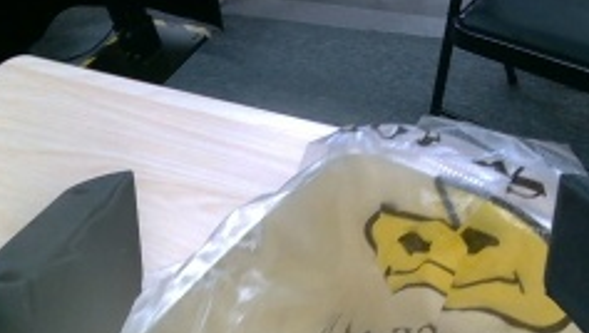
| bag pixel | column 416, row 282 |
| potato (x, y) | Not in the image |
